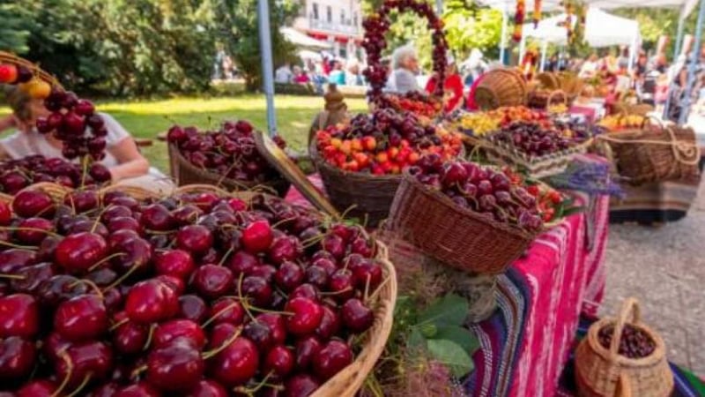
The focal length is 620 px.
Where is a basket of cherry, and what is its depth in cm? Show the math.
Location: (469, 213)
Endpoints: (393, 203), (552, 220)
Size in pixels = sqrt((552 - 393)**2 + (220 - 203)**2) = 160 px
True size ~ 29.0 cm
Depth = focal length * true size / size in pixels = 620 * 29.0 / 160 = 112.4 cm
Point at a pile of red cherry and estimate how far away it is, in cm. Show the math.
Location: (481, 191)
Endpoints: (418, 163), (541, 218)
Size in pixels = sqrt((541 - 418)**2 + (218 - 163)**2) = 135 px
True size ~ 25.0 cm
Depth = focal length * true size / size in pixels = 620 * 25.0 / 135 = 114.8 cm
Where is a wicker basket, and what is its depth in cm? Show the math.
Location: (454, 231)
Endpoints: (392, 205), (515, 258)
Size in pixels = sqrt((515 - 392)**2 + (258 - 205)**2) = 134 px
True size ~ 24.1 cm
Depth = focal length * true size / size in pixels = 620 * 24.1 / 134 = 111.5 cm
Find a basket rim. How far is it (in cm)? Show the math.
Location: (467, 211)
Endpoints: (404, 179), (532, 239)
Size in pixels = sqrt((532 - 404)**2 + (239 - 179)**2) = 141 px
True size ~ 25.1 cm
Depth = focal length * true size / size in pixels = 620 * 25.1 / 141 = 110.4 cm
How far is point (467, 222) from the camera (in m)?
1.101
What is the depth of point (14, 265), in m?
0.767
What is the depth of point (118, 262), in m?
0.773
